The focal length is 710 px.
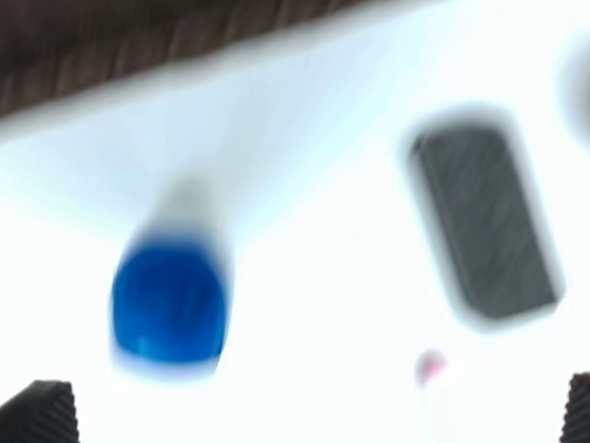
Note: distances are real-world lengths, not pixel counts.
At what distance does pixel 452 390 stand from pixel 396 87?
0.166 meters

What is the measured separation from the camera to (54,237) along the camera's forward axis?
1.157 feet

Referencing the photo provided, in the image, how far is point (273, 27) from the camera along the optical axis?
33.8 centimetres

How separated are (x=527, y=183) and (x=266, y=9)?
165mm

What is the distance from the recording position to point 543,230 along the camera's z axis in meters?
0.384

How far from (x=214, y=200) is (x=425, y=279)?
11.9cm

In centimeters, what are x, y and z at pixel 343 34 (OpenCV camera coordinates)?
(2.5, -9.5, 36.1)

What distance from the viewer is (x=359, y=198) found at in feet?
1.215

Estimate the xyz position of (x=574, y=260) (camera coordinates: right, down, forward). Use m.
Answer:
(0.152, 0.021, 0.388)

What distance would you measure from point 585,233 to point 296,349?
16.9 cm

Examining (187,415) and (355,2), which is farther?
(187,415)

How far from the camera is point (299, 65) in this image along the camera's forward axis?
360 mm

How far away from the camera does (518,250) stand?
38.3 centimetres

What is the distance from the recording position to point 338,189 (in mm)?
368

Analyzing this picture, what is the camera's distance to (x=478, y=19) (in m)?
0.370

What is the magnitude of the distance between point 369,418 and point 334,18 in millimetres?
209

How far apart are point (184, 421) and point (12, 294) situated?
0.353 feet

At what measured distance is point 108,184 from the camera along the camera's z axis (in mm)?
353

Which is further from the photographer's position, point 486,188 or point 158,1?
point 486,188

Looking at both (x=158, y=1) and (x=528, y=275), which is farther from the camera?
(x=528, y=275)

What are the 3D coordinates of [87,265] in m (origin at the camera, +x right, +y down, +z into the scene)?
(-0.104, 0.022, 0.356)
